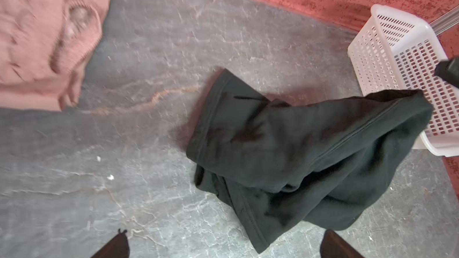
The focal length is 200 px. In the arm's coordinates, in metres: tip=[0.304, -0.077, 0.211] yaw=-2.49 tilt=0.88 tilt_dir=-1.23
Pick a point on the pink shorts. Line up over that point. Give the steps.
Pink shorts: at (10, 34)
Spot straight below the gripper: (171, 222)
Gap right in the picture ≈ -0.208 m
Gap up in the picture ≈ 0.197 m
Picture right, in the arm's axes = (cos(yaw), sin(yaw)) = (cos(-2.49), sin(-2.49)) = (-0.795, -0.606)
Picture up, in the arm's axes = (-sin(yaw), cos(yaw)) = (0.606, -0.795)
Move = gap right · picture right + gap up · picture up = -0.208 · (-0.795, -0.606) + 0.197 · (0.606, -0.795) = (0.285, -0.031) m
New position = tip + move = (0.304, -0.077) + (0.285, -0.031) = (0.589, -0.108) m
Distance to move = √(0.285² + (-0.031)²) = 0.287 m
Lined up before moving (within 0.02 m)? 0.287 ≥ 0.02, so no
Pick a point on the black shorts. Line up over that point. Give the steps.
Black shorts: at (295, 151)
Spot straight below the gripper: (171, 222)
Gap right in the picture ≈ 0.156 m
Gap up in the picture ≈ 0.087 m
Picture right, in the arm's axes = (cos(yaw), sin(yaw)) = (cos(-2.49), sin(-2.49)) = (-0.795, -0.606)
Picture up, in the arm's axes = (-sin(yaw), cos(yaw)) = (0.606, -0.795)
Move = gap right · picture right + gap up · picture up = 0.156 · (-0.795, -0.606) + 0.087 · (0.606, -0.795) = (-0.071, -0.164) m
New position = tip + move = (0.304, -0.077) + (-0.071, -0.164) = (0.233, -0.241) m
Distance to move = √((-0.071)² + (-0.164)²) = 0.179 m
Lined up before moving (within 0.02 m)? 0.179 ≥ 0.02, so no
